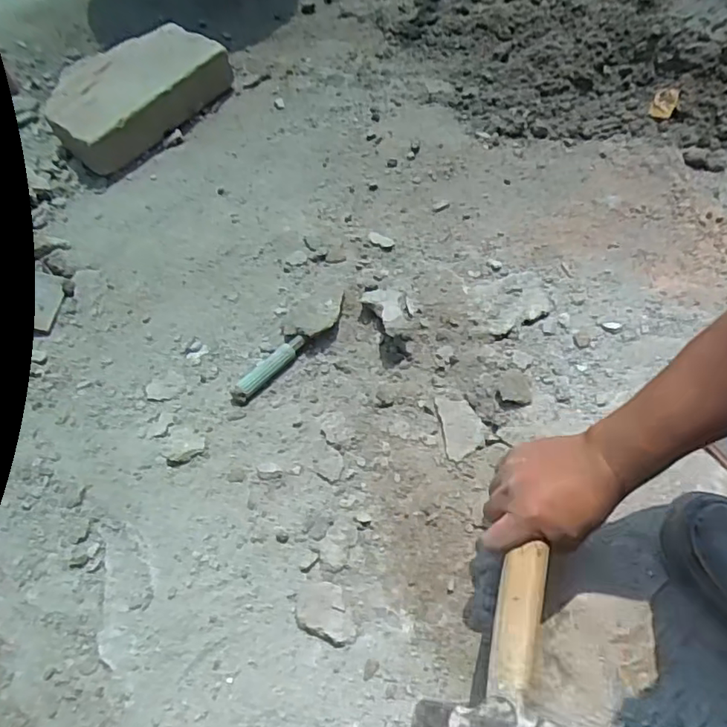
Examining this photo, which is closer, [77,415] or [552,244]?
[77,415]

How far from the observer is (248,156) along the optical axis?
955 mm

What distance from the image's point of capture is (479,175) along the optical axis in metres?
0.896

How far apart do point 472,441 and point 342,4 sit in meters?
1.097

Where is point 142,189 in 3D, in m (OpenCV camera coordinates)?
(-0.361, -0.283, 0.934)

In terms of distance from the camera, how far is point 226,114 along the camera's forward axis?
1051 mm

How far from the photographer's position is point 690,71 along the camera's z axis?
0.934 m

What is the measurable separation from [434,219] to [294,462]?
437 millimetres

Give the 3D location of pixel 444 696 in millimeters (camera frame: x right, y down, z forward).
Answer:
(66, 274, 470)

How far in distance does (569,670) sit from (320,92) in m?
0.985

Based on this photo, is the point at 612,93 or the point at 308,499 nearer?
the point at 308,499

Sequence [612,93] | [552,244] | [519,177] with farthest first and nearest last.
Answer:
[612,93], [519,177], [552,244]

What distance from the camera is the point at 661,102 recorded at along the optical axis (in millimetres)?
949

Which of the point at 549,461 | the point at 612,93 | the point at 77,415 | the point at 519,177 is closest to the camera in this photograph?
the point at 549,461

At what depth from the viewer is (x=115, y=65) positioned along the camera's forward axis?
3.306 feet

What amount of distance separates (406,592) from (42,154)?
3.073ft

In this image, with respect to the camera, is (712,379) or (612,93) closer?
(712,379)

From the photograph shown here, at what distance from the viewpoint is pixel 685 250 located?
0.773 m

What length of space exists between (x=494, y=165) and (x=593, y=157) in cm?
16.3

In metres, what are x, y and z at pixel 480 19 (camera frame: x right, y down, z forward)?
(0.233, -0.683, 1.136)

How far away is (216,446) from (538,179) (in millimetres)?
627

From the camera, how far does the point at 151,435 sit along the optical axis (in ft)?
2.090

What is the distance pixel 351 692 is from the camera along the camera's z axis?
0.471 m
